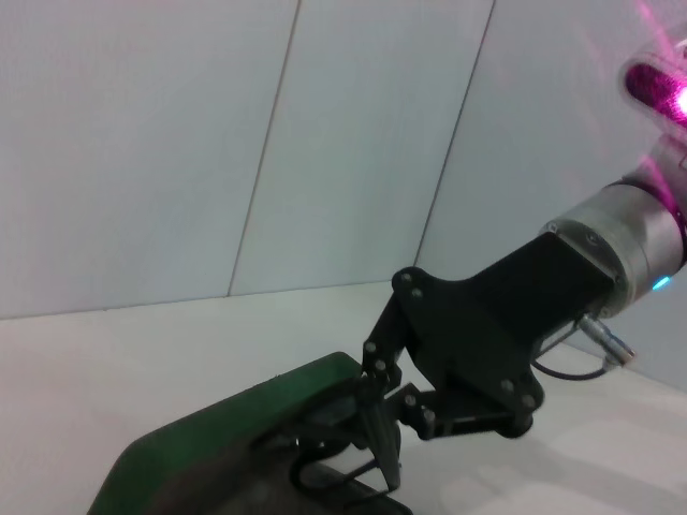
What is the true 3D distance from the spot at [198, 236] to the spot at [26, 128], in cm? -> 18.4
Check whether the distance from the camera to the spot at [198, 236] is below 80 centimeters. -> yes
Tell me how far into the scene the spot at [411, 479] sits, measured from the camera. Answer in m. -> 0.393
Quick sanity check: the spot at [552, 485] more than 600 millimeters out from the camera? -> no
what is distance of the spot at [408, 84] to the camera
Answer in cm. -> 76.1
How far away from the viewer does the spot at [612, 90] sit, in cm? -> 79.1
